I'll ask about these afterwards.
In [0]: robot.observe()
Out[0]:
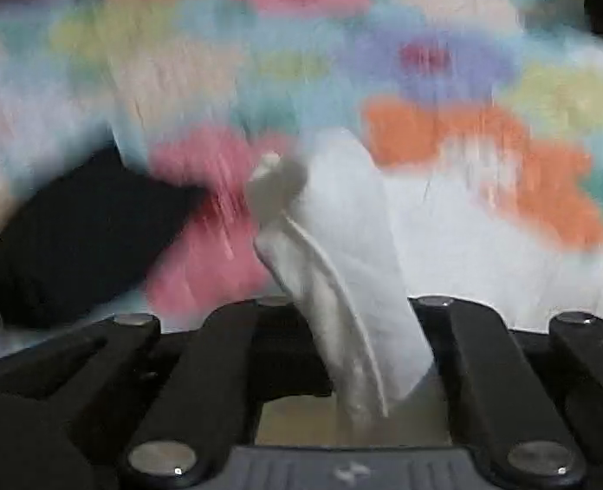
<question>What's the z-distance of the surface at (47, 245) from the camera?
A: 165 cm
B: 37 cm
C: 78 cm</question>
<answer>B</answer>
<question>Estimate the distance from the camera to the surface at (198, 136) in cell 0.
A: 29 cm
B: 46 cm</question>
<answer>B</answer>
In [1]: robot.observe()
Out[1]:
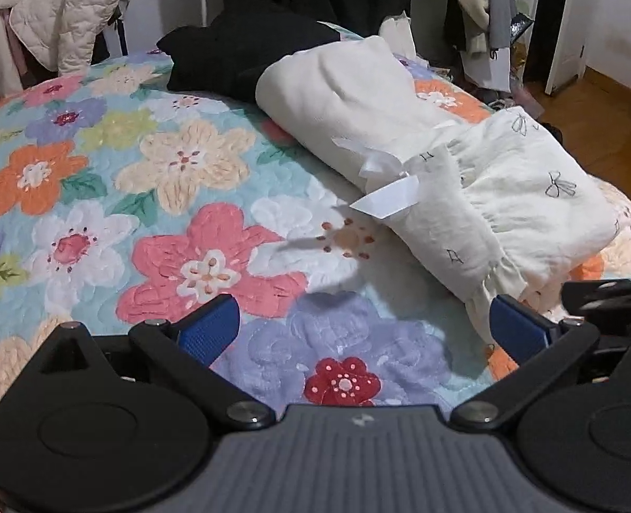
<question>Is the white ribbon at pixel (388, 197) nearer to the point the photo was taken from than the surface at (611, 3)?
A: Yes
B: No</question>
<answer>A</answer>
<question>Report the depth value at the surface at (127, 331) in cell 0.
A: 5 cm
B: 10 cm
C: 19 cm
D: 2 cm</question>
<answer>B</answer>
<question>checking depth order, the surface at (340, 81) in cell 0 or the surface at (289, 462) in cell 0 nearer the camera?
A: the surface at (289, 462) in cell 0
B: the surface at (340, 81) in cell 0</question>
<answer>A</answer>
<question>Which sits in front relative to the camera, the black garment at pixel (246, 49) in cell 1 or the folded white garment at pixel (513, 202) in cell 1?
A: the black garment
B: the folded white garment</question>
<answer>B</answer>
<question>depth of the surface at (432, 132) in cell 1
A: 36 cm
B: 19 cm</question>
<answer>A</answer>
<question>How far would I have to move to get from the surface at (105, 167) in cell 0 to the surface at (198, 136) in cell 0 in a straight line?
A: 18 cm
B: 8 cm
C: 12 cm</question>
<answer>B</answer>
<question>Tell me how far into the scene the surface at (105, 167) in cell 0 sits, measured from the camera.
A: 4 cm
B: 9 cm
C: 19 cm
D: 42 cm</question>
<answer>D</answer>
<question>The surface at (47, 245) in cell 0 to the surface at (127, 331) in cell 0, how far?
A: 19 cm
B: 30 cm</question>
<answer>B</answer>
